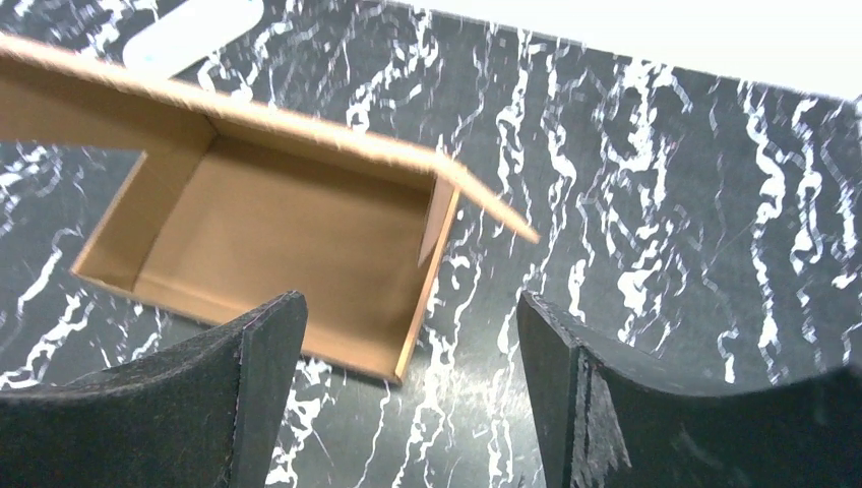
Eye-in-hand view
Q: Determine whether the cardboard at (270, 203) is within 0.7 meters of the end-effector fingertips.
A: Yes.
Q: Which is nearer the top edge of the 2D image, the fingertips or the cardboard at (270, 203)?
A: The cardboard at (270, 203).
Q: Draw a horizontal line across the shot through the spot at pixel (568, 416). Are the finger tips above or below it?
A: Above.
